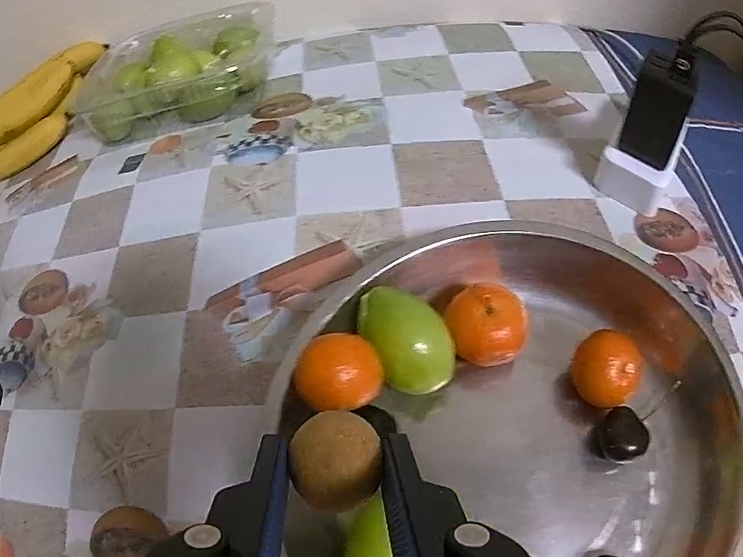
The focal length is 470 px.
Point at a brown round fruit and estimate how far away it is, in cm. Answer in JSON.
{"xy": [336, 460], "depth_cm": 11.2}
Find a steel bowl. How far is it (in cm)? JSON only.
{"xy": [712, 354], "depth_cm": 17.6}
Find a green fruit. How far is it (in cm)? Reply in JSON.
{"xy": [369, 555], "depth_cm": 16.8}
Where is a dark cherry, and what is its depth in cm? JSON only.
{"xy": [619, 434], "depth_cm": 18.1}
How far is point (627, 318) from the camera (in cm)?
21.4
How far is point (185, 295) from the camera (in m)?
0.281
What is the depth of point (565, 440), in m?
0.203
